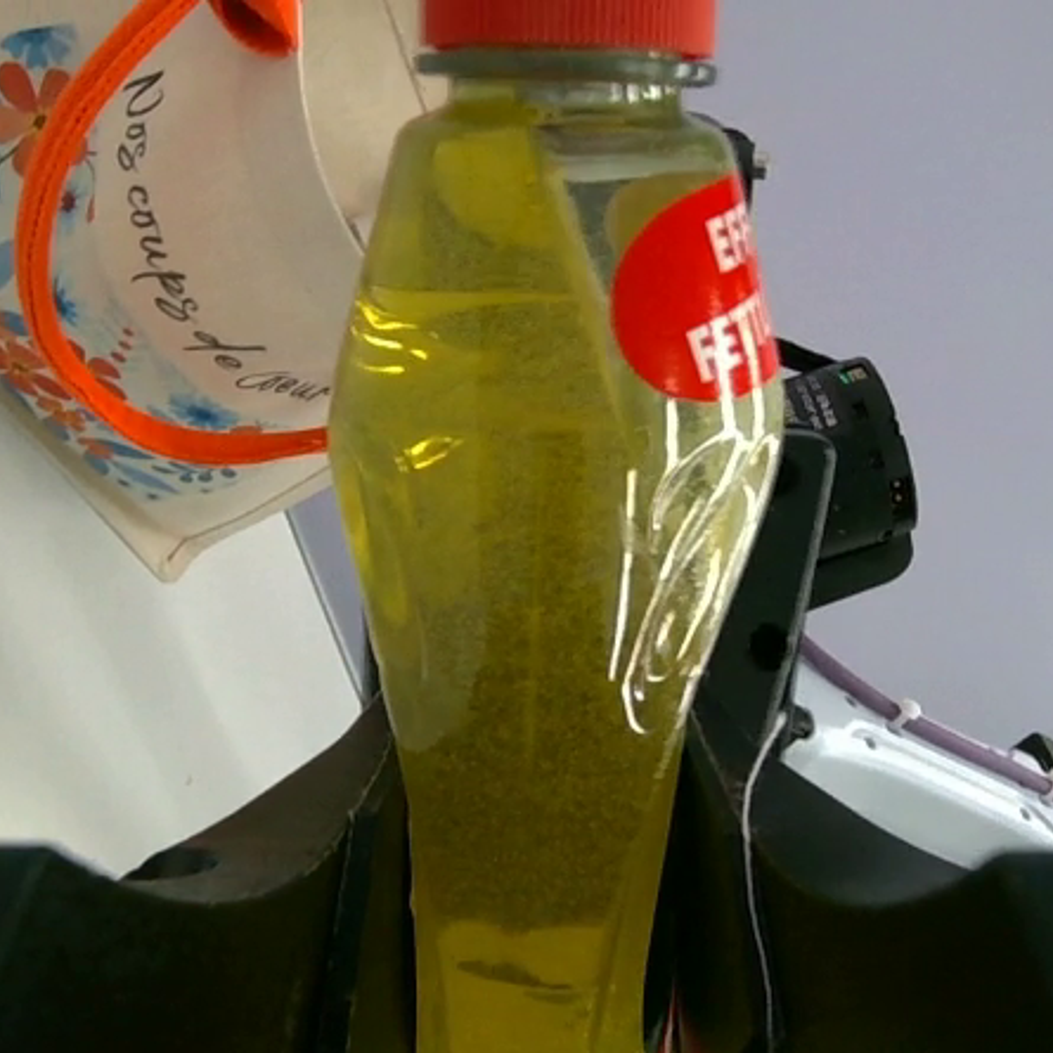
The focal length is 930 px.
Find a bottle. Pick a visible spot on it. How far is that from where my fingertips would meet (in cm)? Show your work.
Where the fingertips would meet: at (559, 696), depth: about 14.9 cm
Bottle: at (559, 401), depth: about 8.4 cm
Ahead = object depth - fingertip depth = 8.4 - 14.9 = -6.5 cm
Right of the fingertips: about 0.1 cm
Down from the fingertips: about -3.5 cm
Total distance = sqrt(ahead^2 + right^2 + down^2) = sqrt((-6.5)^2 + 0.1^2 + (-3.5)^2) = 7.4 cm
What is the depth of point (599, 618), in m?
0.090
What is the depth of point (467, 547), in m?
0.088
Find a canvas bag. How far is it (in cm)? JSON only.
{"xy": [145, 282], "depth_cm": 34.2}
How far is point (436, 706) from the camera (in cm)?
9.3
